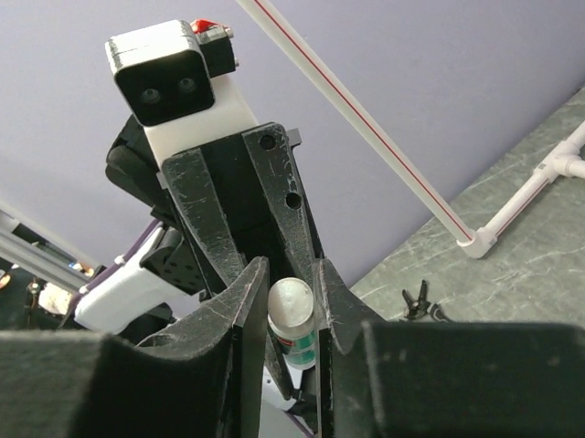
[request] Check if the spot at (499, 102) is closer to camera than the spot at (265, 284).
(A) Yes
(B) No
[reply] (B) No
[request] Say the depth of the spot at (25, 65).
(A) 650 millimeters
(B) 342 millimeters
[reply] (A) 650 millimeters
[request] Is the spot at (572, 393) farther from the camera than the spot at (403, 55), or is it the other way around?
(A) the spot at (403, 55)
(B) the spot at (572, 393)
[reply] (A) the spot at (403, 55)
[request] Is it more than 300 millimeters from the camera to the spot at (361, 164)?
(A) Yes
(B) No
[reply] (A) Yes
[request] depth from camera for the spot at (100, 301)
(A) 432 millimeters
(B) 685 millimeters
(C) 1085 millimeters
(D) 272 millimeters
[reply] (A) 432 millimeters
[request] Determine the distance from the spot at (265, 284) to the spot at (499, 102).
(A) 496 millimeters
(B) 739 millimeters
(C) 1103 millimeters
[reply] (B) 739 millimeters
